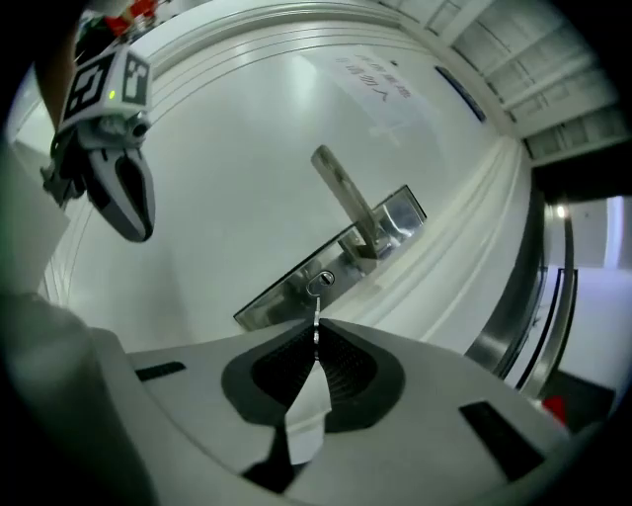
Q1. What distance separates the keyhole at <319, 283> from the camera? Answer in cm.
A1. Roughly 19 centimetres.

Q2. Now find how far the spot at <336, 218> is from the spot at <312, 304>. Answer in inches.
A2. roughly 5 inches

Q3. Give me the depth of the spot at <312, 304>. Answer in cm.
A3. 19 centimetres, roughly.

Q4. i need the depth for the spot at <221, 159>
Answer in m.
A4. Estimated at 0.19 metres.

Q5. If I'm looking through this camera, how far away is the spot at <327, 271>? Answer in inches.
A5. About 8 inches.

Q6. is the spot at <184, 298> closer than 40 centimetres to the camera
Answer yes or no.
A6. Yes

